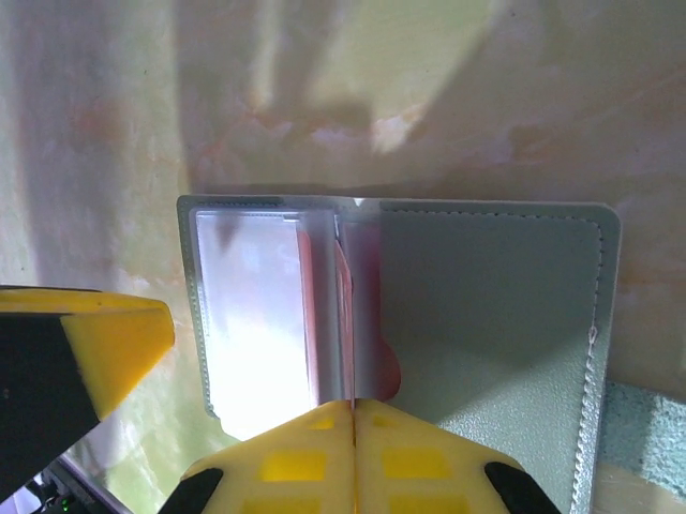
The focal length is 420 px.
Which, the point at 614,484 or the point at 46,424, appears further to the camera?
the point at 46,424

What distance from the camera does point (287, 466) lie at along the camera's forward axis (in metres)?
0.070

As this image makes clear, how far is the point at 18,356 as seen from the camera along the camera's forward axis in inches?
4.67

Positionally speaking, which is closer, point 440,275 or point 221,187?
point 440,275

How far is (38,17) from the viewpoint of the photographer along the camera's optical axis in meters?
0.239

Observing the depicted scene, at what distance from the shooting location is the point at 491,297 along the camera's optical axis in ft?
0.341

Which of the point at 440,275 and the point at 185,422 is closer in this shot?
the point at 440,275

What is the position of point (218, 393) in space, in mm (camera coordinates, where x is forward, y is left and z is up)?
(181, 56, -59)

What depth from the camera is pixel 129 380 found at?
0.138m

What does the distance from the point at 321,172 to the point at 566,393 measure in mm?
94

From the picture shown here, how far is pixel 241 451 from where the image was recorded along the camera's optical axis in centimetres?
6.9

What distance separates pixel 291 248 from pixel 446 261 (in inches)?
1.97

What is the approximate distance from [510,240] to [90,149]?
0.234 meters

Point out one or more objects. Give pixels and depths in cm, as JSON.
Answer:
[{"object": "red credit card", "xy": [345, 311], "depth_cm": 12.9}, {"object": "grey cover", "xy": [482, 322], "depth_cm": 10.6}]

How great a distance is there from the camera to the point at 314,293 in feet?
0.433

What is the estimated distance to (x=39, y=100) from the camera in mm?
262

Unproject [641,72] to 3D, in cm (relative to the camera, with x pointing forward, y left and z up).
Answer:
(8.3, -5.9, 3.7)

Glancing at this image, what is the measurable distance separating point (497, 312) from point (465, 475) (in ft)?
0.169
